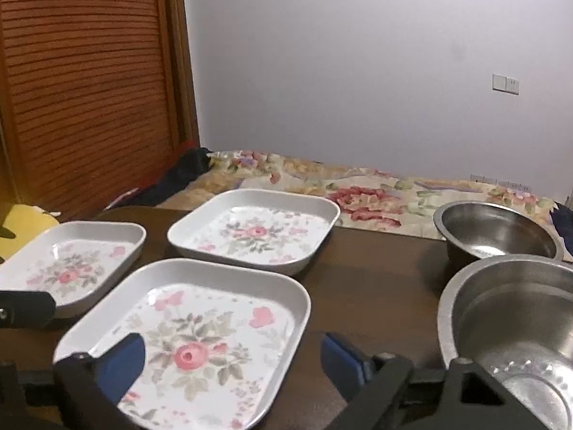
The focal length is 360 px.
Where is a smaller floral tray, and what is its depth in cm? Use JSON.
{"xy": [262, 229], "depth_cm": 37.5}
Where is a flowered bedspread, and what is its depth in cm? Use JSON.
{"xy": [374, 199], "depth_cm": 110.3}
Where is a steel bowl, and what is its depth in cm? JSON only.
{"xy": [536, 320], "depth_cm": 17.5}
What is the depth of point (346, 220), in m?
0.983
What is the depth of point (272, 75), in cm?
196.7
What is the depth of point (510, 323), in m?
0.183
